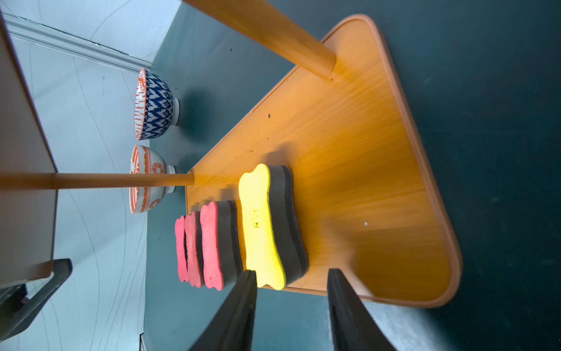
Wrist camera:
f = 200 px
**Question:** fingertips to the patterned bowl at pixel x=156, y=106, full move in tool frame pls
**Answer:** Left by 21.5 centimeters; up by 3.4 centimeters; forward by 26.6 centimeters

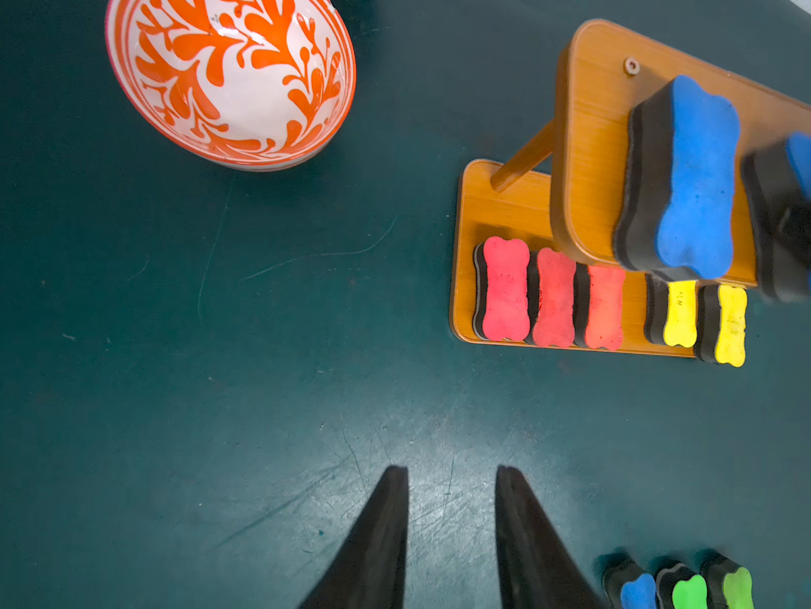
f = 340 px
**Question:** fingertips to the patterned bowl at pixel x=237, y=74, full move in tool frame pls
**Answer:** Left by 13.4 centimeters; up by 10.7 centimeters; forward by 18.5 centimeters

